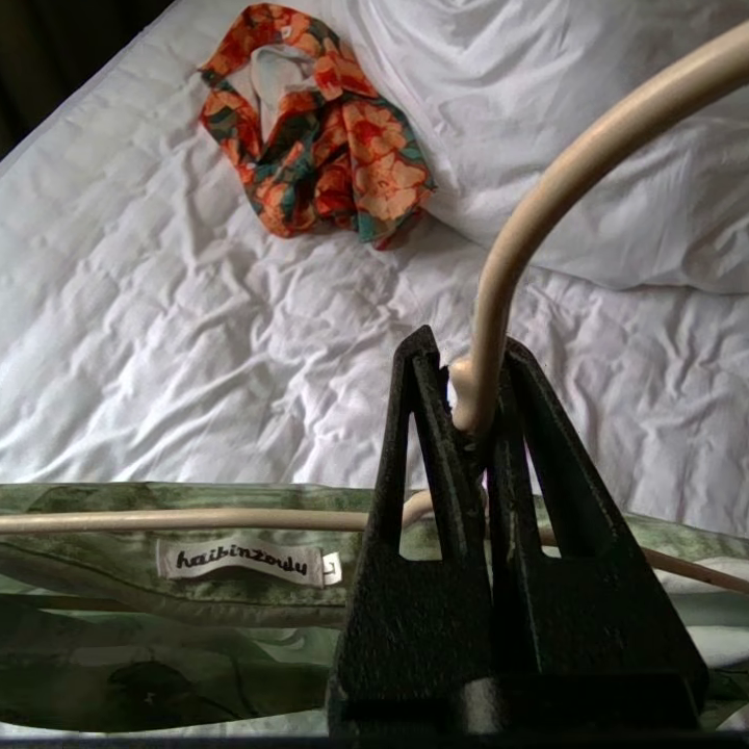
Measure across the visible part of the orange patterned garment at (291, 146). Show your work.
Real span: about 22.4 cm
Edge pixels: (243, 185), (370, 84)
Apparent span = sqrt((370 - 243)^2 + (185 - 84)^2) = 162 px
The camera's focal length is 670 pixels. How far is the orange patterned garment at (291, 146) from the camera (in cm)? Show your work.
Distance = focal length * real span / apparent span = 670 * 22.4 / 162 = 92.6 cm
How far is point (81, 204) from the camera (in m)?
0.900
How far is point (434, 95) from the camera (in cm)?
86.2
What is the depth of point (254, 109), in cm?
97.1
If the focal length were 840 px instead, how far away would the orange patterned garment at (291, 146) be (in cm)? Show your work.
Distance = focal length * real span / apparent span = 840 * 22.4 / 162 = 116.1 cm
